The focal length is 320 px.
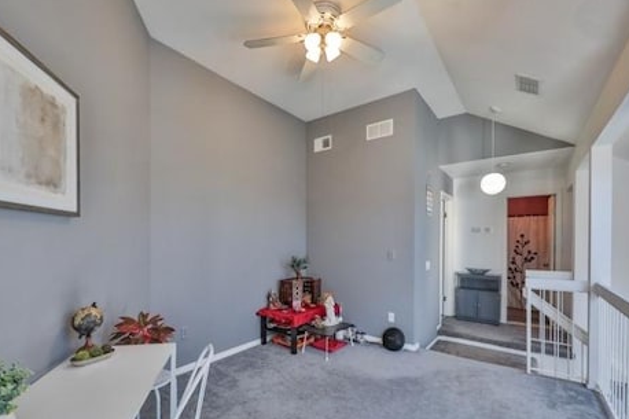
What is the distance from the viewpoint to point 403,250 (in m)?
3.95

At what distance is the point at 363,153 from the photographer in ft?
14.4

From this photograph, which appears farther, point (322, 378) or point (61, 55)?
point (322, 378)

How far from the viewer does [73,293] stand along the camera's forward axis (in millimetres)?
1634

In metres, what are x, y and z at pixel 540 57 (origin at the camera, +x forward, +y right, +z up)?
(2.75, 1.71, 1.14)

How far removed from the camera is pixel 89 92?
1957 millimetres

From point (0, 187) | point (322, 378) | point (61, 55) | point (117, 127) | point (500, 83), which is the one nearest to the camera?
point (0, 187)

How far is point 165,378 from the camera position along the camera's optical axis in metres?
1.98

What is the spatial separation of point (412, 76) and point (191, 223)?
9.37 ft

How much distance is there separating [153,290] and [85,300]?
109cm

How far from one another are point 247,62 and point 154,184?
1566 mm

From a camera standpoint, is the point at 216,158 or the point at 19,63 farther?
the point at 216,158

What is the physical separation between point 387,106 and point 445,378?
313cm

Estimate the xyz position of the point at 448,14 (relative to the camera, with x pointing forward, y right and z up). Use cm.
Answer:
(267, 98, 143)

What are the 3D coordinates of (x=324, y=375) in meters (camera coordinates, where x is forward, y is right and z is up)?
(2.98, 0.09, -1.62)

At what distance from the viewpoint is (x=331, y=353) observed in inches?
140

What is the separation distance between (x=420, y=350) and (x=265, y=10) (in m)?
3.77

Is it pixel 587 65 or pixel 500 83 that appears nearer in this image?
pixel 587 65

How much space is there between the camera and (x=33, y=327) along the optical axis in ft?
4.28

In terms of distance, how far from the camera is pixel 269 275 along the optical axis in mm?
4104

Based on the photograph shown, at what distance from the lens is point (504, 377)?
3.06m

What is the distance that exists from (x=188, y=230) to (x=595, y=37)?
342 cm

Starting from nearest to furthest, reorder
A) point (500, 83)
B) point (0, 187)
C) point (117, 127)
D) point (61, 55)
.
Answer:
point (0, 187) → point (61, 55) → point (117, 127) → point (500, 83)
